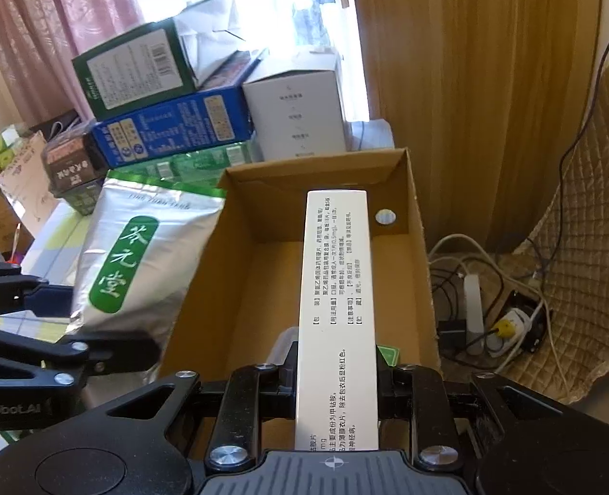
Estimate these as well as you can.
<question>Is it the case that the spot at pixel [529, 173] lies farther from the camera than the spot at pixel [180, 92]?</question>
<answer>Yes.</answer>
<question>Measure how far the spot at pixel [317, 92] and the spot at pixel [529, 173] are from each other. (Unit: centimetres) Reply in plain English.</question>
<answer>The spot at pixel [317, 92] and the spot at pixel [529, 173] sit about 57 centimetres from each other.</answer>
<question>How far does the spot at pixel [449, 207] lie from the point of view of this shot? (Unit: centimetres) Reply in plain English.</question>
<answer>The camera is separated from the spot at pixel [449, 207] by 82 centimetres.</answer>
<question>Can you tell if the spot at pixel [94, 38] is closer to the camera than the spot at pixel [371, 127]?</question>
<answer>No.</answer>
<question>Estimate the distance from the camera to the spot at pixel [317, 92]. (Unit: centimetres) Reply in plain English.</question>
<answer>Along the camera's viewing axis, the spot at pixel [317, 92] is 46 centimetres out.</answer>
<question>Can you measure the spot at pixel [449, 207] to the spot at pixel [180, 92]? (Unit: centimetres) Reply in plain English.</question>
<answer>distance from the spot at pixel [449, 207] to the spot at pixel [180, 92] is roughly 65 centimetres</answer>
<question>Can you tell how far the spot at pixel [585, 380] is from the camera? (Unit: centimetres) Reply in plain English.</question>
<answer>In this image, the depth of the spot at pixel [585, 380] is roughly 48 centimetres.</answer>
